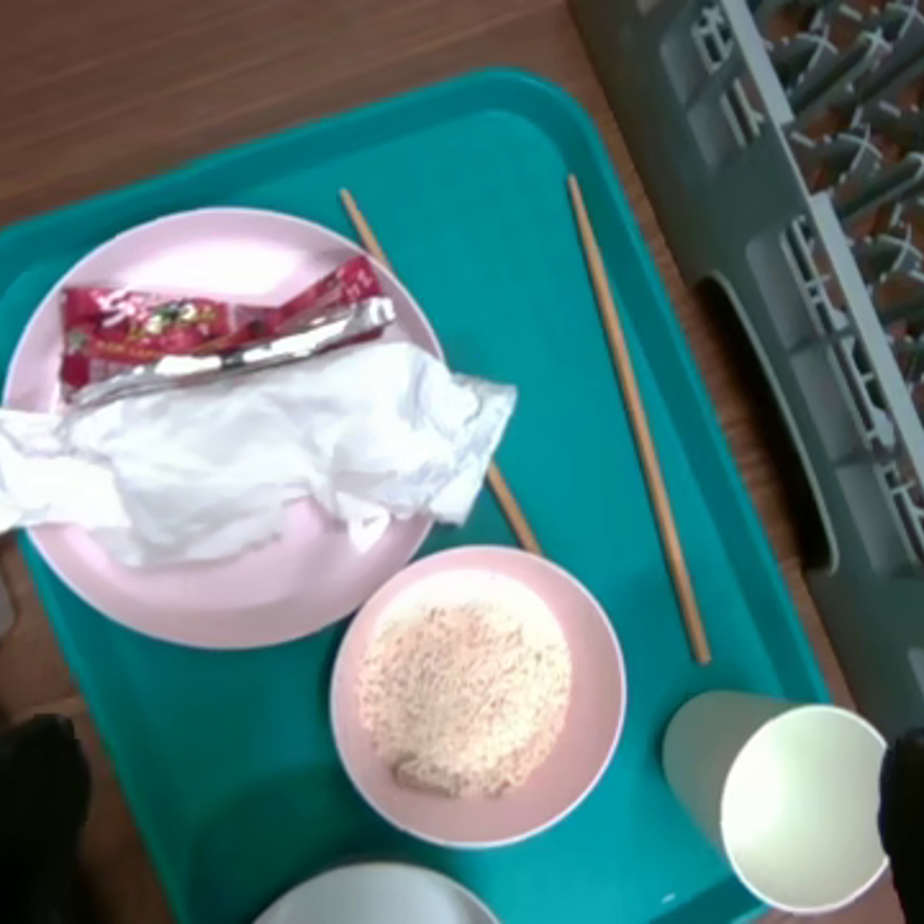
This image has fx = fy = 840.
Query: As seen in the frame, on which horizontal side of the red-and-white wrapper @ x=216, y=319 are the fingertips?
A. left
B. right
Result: B
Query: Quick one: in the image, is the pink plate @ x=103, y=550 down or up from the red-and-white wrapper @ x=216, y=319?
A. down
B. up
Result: A
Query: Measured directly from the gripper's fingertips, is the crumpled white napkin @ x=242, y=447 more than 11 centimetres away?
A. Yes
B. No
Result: A
